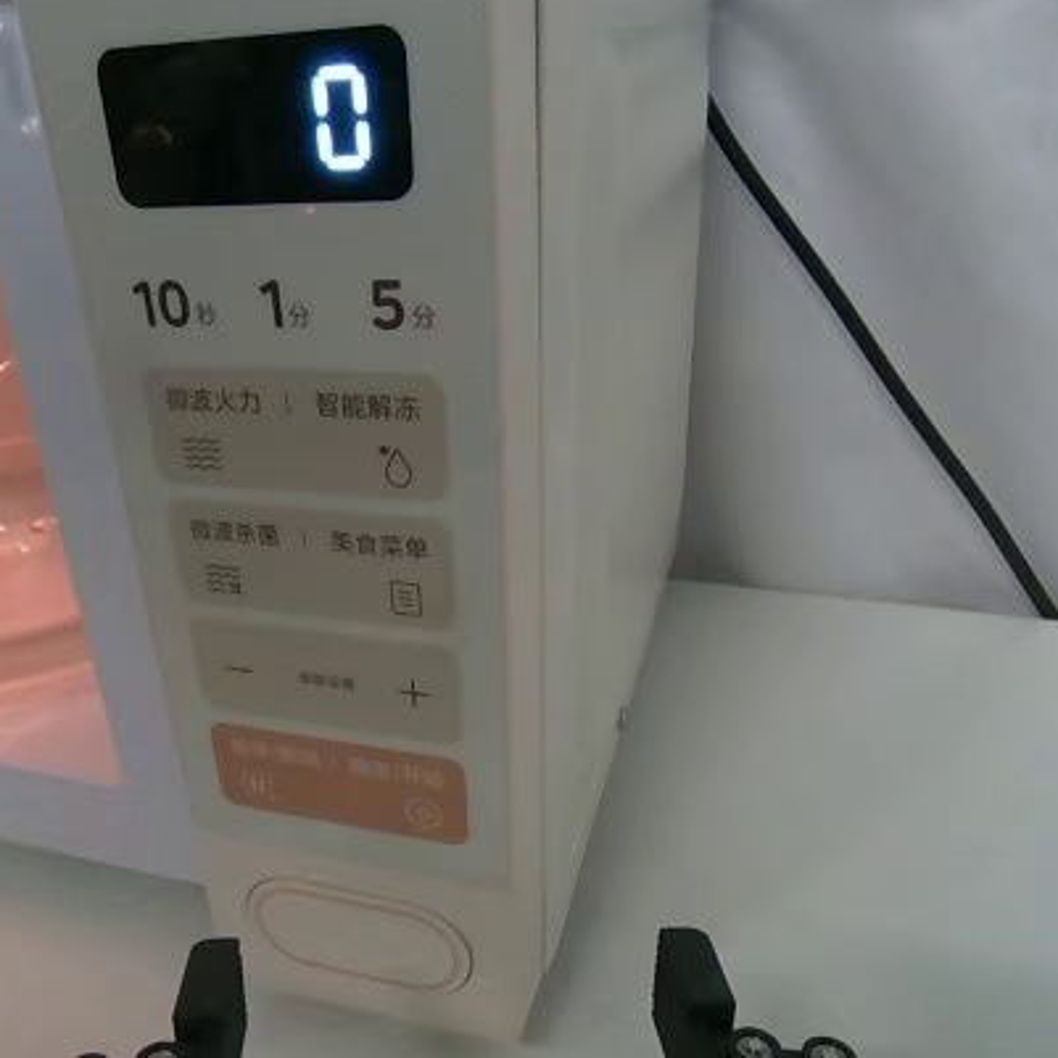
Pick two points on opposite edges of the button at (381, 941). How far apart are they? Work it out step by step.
Physical size ~ 5.8 cm
Edges: (246, 910), (470, 962)
Size in pixels = sqrt((470 - 246)**2 + (962 - 910)**2) = 230 px
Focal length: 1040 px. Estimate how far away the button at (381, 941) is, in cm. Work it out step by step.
Depth = focal length * physical size / size in pixels = 1040 * 5.8 / 230 = 26.2 cm
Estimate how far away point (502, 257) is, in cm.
16.1
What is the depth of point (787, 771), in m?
0.36
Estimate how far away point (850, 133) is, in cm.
38.1
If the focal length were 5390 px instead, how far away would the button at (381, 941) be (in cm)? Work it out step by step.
Depth = focal length * physical size / size in pixels = 5390 * 5.8 / 230 = 135.9 cm
